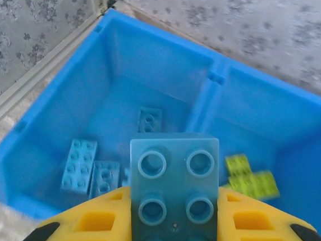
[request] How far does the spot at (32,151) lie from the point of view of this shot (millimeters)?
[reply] About 222 millimeters
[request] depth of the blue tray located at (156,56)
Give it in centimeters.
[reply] About 28.9 centimeters
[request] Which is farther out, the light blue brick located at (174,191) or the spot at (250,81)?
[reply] The spot at (250,81)
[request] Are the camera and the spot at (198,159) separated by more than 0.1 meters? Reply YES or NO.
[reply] NO
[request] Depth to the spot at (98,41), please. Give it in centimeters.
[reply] About 25.6 centimeters
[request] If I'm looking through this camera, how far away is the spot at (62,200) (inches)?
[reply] About 10.8 inches
